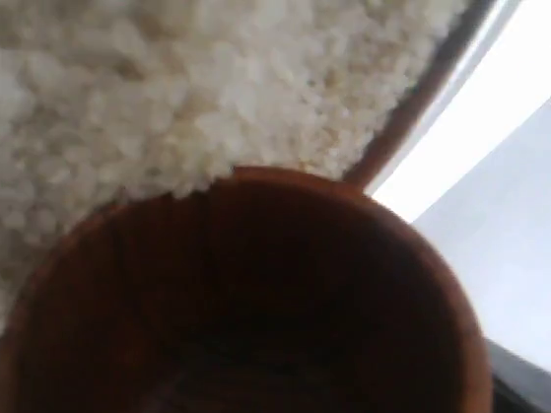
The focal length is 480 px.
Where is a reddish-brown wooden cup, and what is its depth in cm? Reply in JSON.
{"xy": [245, 336], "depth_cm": 11.6}
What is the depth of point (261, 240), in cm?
10.0
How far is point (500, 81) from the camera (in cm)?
21.9
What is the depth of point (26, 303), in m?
0.08
